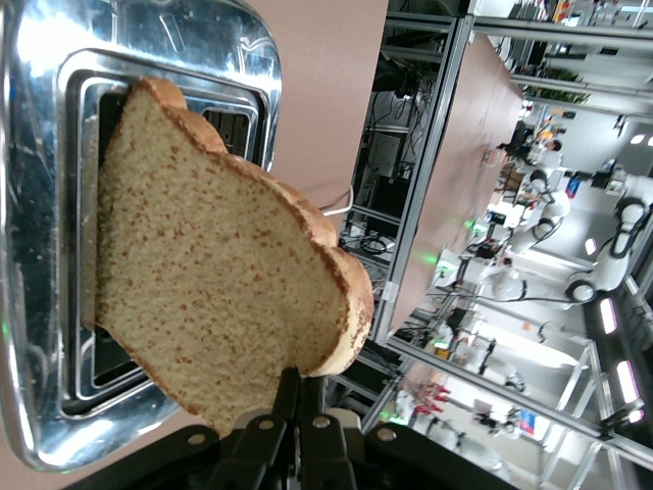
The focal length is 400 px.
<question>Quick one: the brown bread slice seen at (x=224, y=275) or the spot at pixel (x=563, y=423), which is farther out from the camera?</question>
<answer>The spot at pixel (x=563, y=423)</answer>
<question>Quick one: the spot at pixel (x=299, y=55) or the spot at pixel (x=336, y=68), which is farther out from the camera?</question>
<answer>The spot at pixel (x=336, y=68)</answer>
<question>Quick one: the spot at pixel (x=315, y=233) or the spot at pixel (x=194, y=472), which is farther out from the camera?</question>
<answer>The spot at pixel (x=315, y=233)</answer>
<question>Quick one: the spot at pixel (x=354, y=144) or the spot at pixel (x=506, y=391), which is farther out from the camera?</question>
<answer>The spot at pixel (x=506, y=391)</answer>
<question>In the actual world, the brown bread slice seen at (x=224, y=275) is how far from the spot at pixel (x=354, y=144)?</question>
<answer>25.2 inches</answer>
